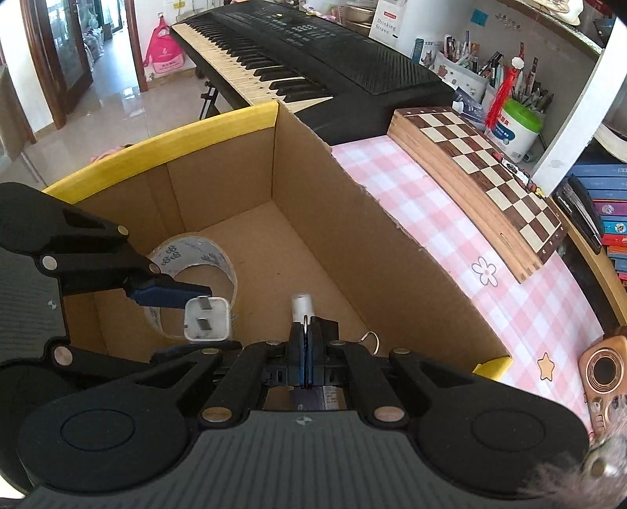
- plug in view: True.
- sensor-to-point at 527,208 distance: 294mm.
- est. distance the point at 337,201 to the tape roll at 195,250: 125mm.
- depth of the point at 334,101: 388mm.
